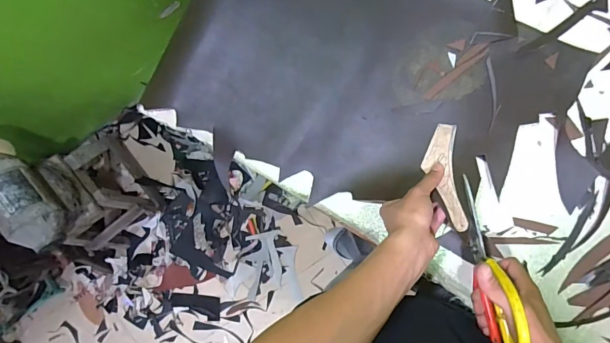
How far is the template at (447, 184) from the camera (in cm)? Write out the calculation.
Edges: (443, 124), (457, 231)
Real size ≈ 14.1 cm
Apparent size = √((457 − 443)² + (231 − 124)²) = 108 px
Focal length ≈ 400 px
Distance = focal length × real size ÷ apparent size = 400 × 14.1 ÷ 108 = 52.2 cm
